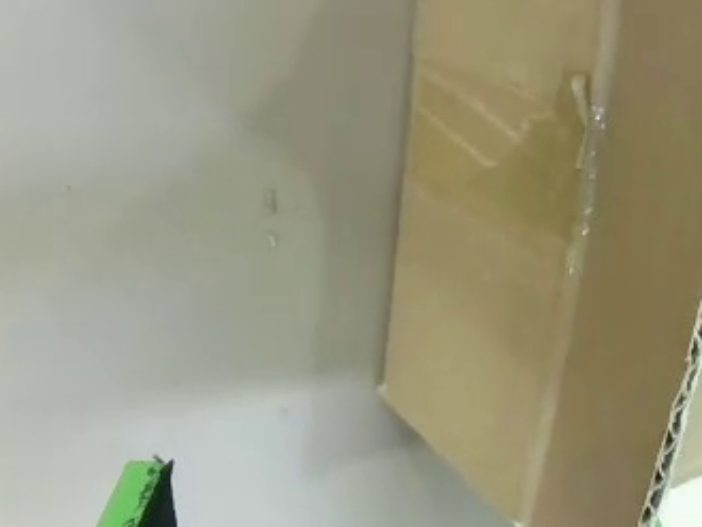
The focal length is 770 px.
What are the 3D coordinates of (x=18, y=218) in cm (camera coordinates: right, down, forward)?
(-11.0, -1.6, 23.9)

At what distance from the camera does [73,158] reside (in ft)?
0.800

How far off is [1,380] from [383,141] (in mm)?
170

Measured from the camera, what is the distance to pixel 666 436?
113mm

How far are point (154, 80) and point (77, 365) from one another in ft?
0.341

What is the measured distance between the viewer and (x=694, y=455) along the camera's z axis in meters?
0.253

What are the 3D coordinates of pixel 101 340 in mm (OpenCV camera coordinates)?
(-89, 27, 264)

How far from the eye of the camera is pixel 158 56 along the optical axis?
0.250 meters

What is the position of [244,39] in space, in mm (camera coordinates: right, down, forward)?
(-37, -80, 264)

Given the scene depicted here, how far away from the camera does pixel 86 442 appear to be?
0.885ft

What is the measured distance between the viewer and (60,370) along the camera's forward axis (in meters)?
0.259

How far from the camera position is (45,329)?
0.828 feet

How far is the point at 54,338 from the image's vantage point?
254 mm

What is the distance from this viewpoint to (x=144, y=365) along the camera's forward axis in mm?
275

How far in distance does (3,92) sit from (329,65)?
0.119m
